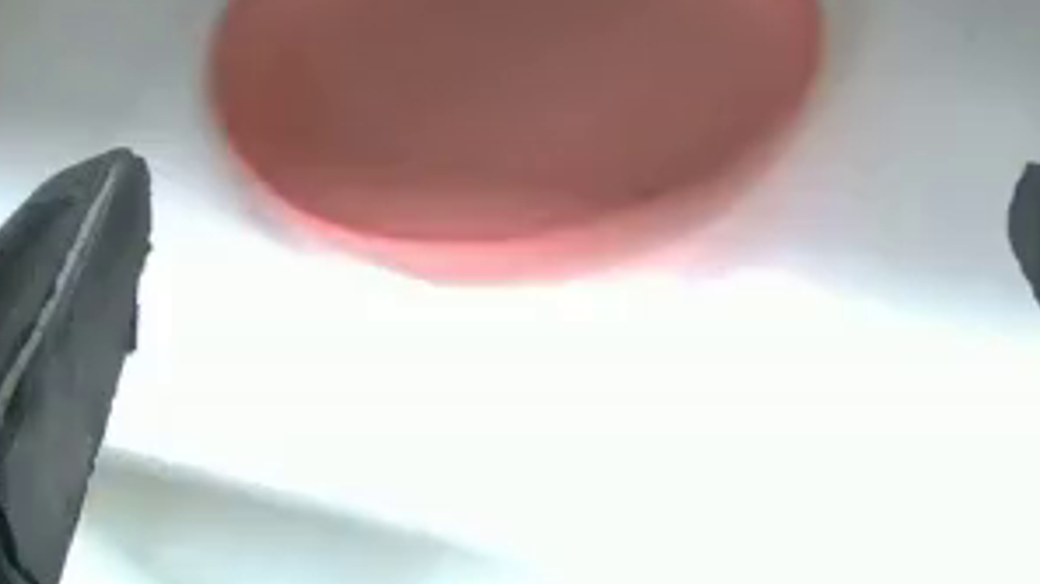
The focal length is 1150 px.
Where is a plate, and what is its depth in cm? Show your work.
Pixel: (520, 50)
Edge pixels: (208, 68), (817, 68)
Size in the image = 817 − 208 = 609 px
Physical size ≈ 18.9 cm
Depth = focal length × physical size ÷ size in the image = 1150 × 18.9 ÷ 609 = 35.7 cm
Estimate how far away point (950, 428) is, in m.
0.285
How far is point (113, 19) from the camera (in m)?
0.393
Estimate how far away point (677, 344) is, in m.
0.307
